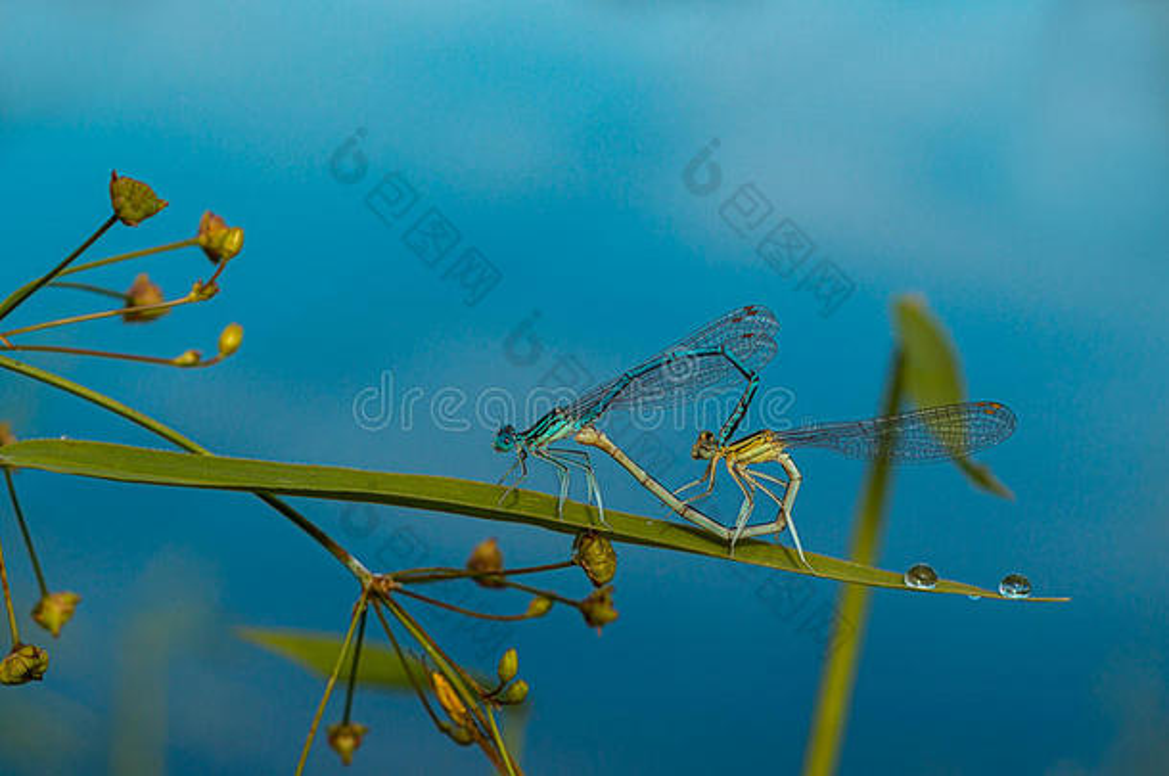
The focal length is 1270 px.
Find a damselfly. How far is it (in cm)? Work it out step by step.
Position in the image: (848, 441)
Endpoints: (675, 491), (1012, 414)
Span in pixels = √((1012 − 675)² + (491 − 414)²) = 346 px
Physical span ≈ 3.2 cm
Distance from the camera = focal length × physical span / span in pixels = 1270 × 3.2 / 346 = 11.7 cm
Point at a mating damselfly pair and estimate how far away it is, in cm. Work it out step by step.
Position in the image: (740, 458)
Endpoints: (503, 428), (1012, 428)
Span in pixels = 1012 − 503 = 509 px
Physical span ≈ 4.8 cm
Distance from the camera = focal length × physical span / span in pixels = 1270 × 4.8 / 509 = 12.0 cm
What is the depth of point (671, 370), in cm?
12.6
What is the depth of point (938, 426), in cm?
11.7
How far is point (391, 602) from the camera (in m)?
0.084
